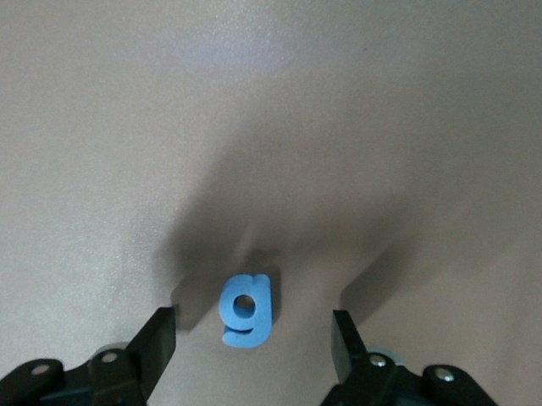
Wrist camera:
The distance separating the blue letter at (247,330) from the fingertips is 1.5 centimeters.
